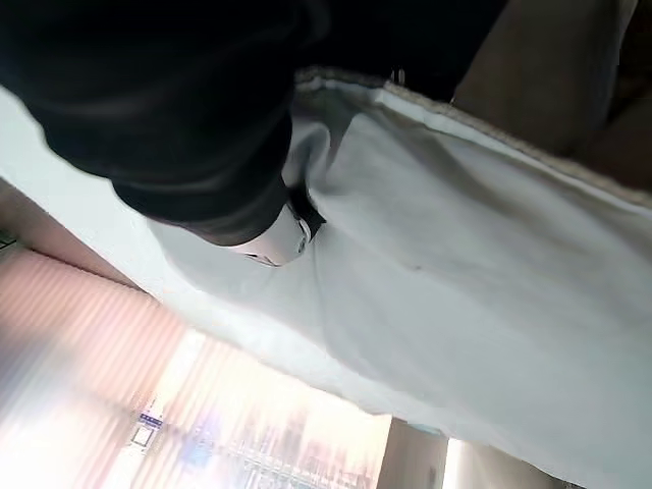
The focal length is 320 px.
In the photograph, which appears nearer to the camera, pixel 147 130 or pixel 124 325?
pixel 147 130

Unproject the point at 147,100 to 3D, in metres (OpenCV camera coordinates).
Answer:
(-0.062, -0.061, 0.123)

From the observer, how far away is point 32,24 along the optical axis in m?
0.102

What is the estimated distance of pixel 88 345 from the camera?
186.9cm

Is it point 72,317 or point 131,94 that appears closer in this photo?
point 131,94

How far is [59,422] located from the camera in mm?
1713

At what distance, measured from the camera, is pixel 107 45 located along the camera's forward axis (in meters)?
0.106

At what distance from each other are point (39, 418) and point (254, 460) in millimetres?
1180

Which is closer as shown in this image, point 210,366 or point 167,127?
point 167,127

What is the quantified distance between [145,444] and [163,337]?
55.2 cm

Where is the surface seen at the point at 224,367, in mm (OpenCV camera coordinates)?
(-492, 619, 1846)

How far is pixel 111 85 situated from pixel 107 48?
0.040 ft

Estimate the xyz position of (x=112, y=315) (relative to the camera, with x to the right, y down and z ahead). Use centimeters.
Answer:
(-119.0, 33.6, 194.0)

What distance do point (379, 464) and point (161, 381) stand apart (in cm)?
126.1

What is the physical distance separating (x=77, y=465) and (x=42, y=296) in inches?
39.01

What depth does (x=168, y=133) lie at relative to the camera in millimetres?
135

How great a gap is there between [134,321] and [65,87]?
210.1cm

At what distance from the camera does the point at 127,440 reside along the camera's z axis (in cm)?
169.5

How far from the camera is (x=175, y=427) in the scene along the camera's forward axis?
5.644ft

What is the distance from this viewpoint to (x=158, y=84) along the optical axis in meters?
0.119

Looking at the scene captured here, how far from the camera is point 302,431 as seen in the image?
67.82 inches
